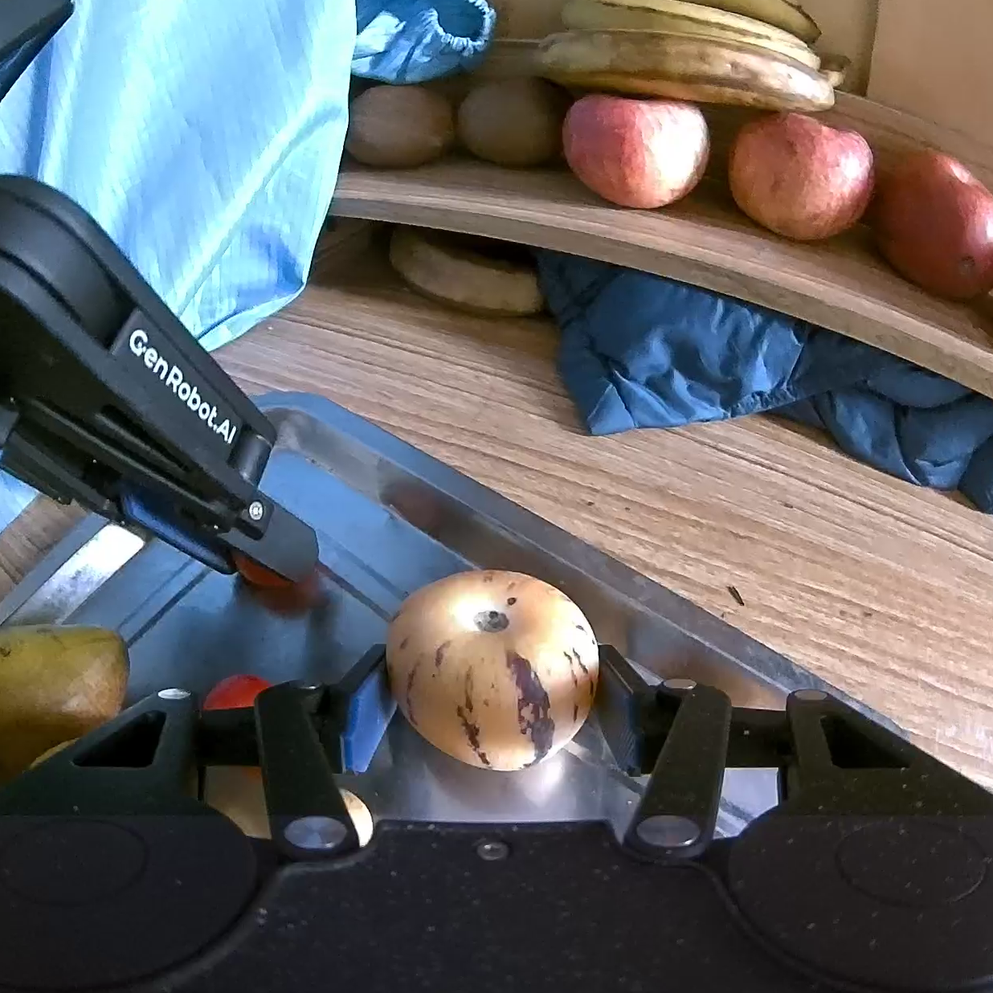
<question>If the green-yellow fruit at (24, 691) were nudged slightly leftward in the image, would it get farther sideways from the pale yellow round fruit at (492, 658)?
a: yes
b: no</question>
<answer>a</answer>
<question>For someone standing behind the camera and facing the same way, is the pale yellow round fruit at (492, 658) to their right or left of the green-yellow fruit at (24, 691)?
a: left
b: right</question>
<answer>b</answer>
